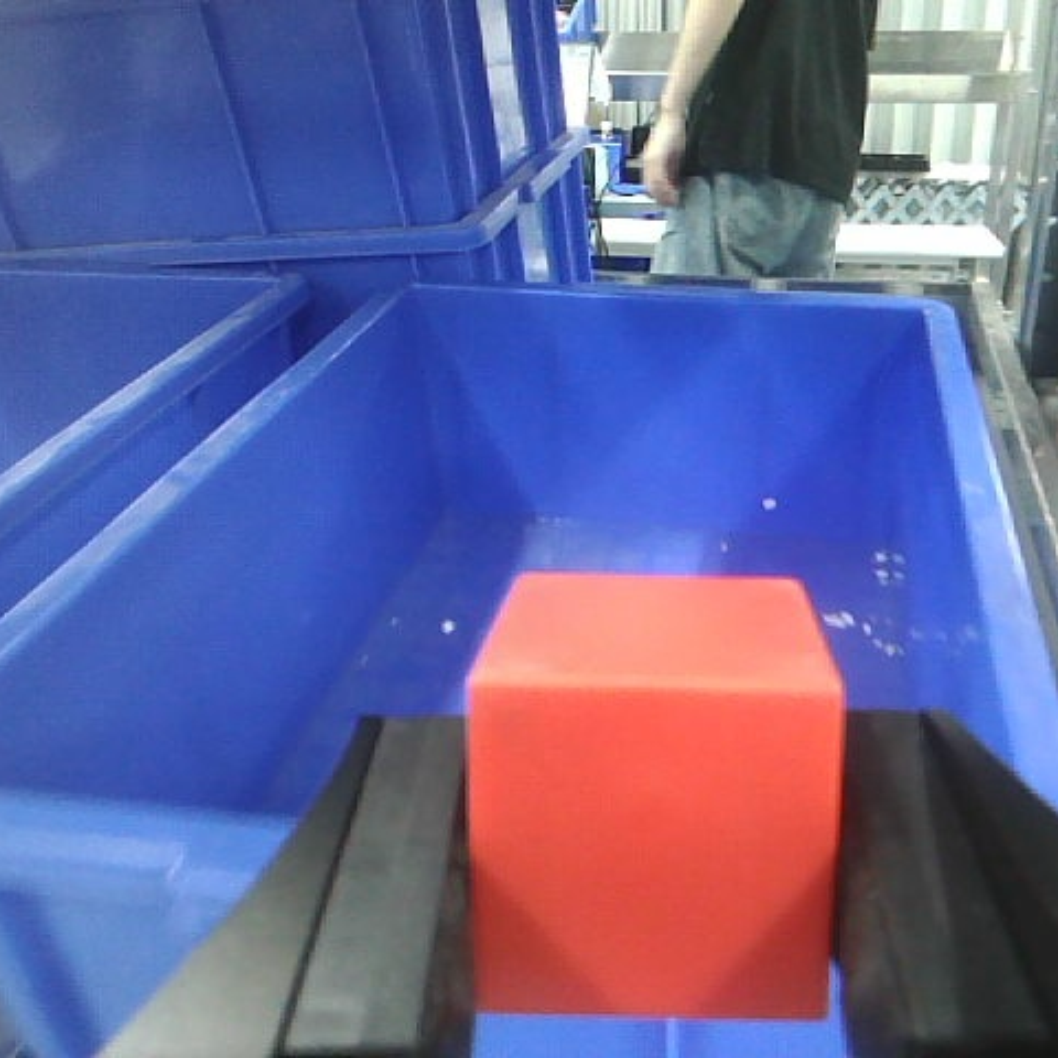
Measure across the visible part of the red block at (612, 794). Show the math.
Physical size: about 3.4 cm
Edges: (467, 791), (840, 801)
Apparent size = sqrt((840 - 467)^2 + (801 - 791)^2) = 373 px
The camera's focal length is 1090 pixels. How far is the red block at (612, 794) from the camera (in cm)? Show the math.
Distance from the camera = focal length * physical size / apparent size = 1090 * 3.4 / 373 = 9.9 cm
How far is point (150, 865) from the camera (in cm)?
29.2
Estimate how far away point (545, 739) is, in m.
0.099
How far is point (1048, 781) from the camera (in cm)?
30.8
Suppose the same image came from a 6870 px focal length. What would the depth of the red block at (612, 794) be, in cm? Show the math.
Distance from the camera = focal length * physical size / apparent size = 6870 * 3.4 / 373 = 62.6 cm
